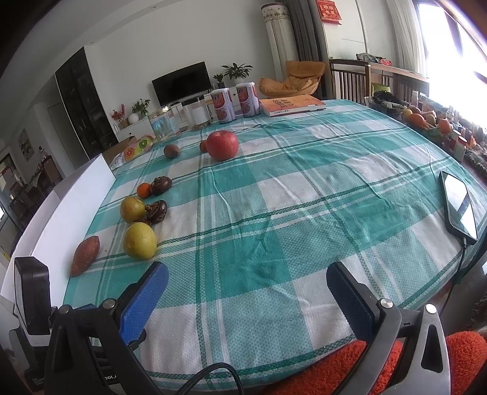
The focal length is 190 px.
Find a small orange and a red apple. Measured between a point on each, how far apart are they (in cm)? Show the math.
Small orange: pixel (143, 190), depth ≈ 33.8 cm
Red apple: pixel (222, 145), depth ≈ 35.3 cm
Gap in the image plane ≈ 18.4 cm
Depth gap = 35.3 − 33.8 = 1.5 cm
Straight-line distance = √(gap in the image plane² + depth gap²) = √(18.4² + 1.5²) = 18.5 cm
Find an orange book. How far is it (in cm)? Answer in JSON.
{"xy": [292, 105], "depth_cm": 54.2}
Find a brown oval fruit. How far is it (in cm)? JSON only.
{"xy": [171, 150], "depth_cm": 44.4}
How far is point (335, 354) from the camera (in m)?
0.11
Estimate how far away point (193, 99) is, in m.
0.54
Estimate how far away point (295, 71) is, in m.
1.89
